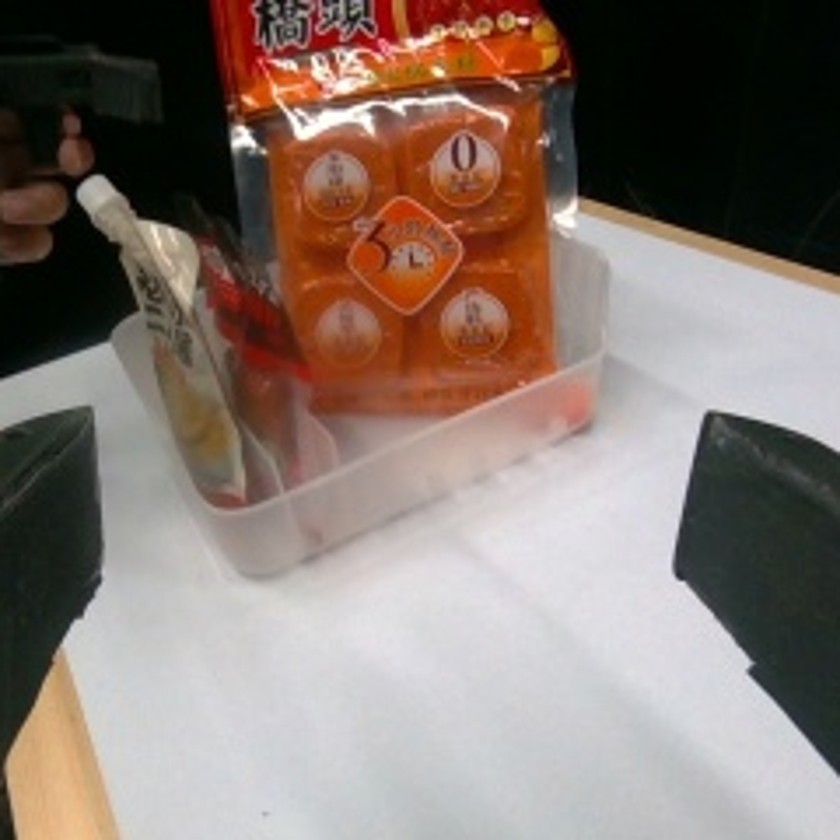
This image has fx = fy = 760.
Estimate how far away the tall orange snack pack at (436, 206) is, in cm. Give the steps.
Physical size ≈ 18.1 cm
Opposite edges: (239, 206), (572, 206)
Apparent size = 572 - 239 = 333 px
Distance = focal length * physical size / apparent size = 760 * 18.1 / 333 = 41.3 cm
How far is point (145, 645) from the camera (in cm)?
34.4
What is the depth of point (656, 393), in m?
0.429
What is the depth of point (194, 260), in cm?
32.0
